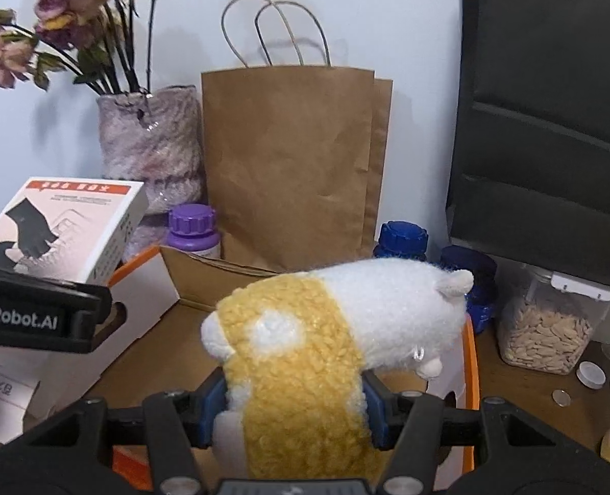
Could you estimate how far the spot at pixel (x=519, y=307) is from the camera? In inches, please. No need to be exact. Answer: 13
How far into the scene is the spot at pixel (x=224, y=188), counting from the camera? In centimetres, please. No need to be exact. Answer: 44
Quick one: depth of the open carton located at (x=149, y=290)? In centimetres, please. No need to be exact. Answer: 37
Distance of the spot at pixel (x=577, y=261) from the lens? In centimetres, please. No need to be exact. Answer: 28
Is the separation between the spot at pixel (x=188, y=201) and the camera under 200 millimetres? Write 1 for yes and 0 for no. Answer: 0
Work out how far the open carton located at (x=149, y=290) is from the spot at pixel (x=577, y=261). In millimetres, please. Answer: 422
